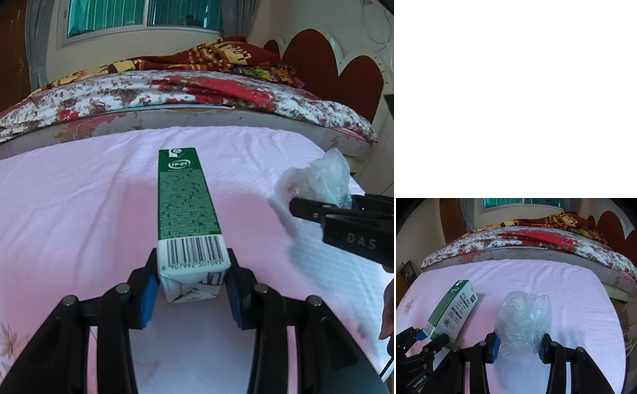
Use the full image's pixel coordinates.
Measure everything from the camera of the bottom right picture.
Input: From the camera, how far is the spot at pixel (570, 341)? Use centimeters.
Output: 12.4
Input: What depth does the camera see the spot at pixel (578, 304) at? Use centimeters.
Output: 17.0
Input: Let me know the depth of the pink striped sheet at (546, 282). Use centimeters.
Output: 22.0
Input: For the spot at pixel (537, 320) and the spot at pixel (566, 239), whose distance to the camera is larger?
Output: spot at pixel (566, 239)
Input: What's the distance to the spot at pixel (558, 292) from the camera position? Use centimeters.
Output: 19.6
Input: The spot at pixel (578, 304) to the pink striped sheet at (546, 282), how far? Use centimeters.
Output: 9.6
